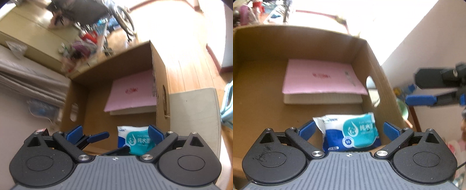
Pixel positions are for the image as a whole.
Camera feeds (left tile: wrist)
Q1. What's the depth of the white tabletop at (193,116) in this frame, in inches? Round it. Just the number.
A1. 8

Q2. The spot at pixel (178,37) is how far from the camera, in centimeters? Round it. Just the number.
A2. 85

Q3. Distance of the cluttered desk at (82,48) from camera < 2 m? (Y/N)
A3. Y

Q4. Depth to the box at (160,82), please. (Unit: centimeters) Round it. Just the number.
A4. 20

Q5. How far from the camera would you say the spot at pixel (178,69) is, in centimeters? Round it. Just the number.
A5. 79

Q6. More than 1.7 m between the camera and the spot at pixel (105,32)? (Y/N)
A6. N

